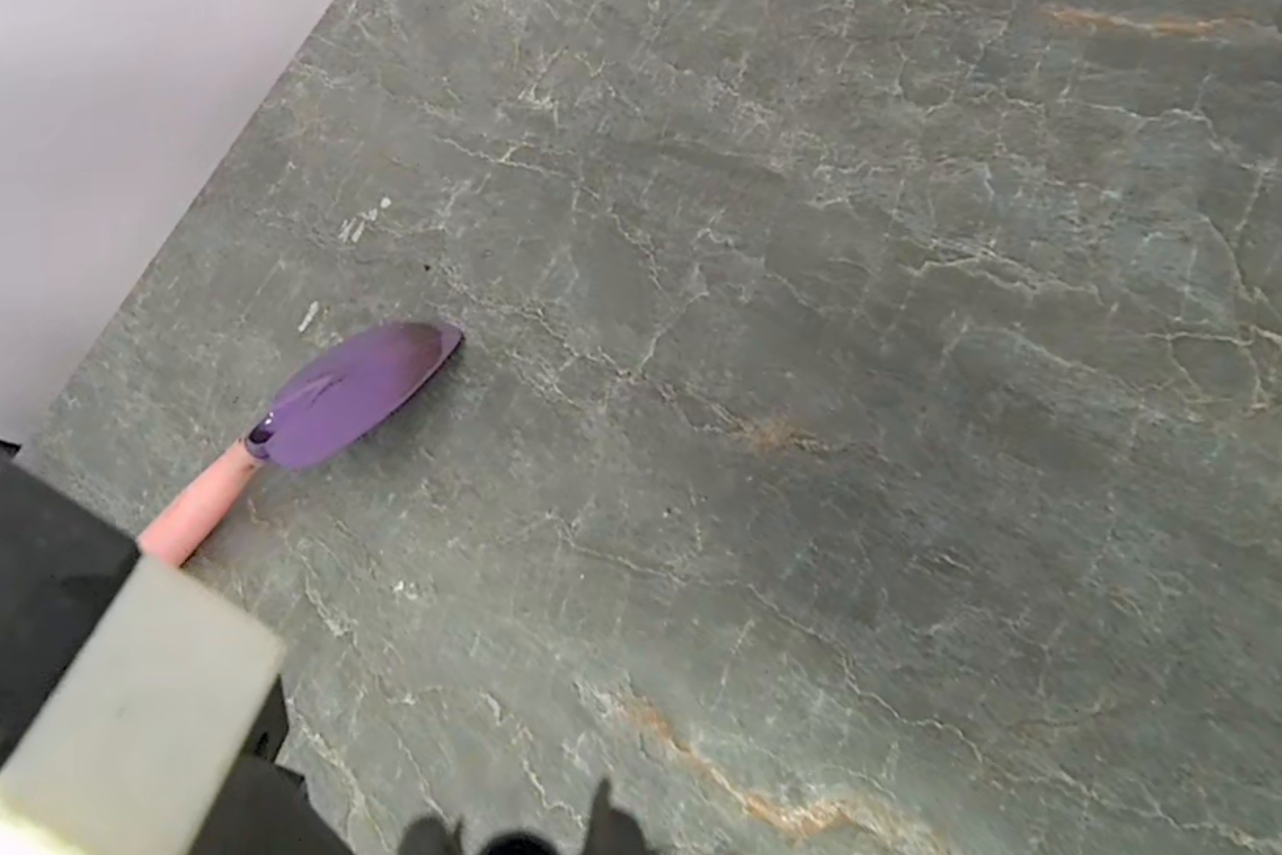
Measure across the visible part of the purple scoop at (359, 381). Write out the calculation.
Physical span ≈ 10.1 cm
Edges: (258, 458), (437, 323)
Span in pixels = √((437 - 258)² + (458 - 323)²) = 224 px
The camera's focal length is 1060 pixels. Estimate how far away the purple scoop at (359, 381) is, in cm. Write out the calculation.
Depth = focal length × physical span / span in pixels = 1060 × 10.1 / 224 = 47.8 cm
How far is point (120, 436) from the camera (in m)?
0.62
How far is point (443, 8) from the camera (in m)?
0.58
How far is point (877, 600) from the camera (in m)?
0.33
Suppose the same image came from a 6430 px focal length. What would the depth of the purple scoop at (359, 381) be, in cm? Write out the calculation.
Depth = focal length × physical span / span in pixels = 6430 × 10.1 / 224 = 289.9 cm
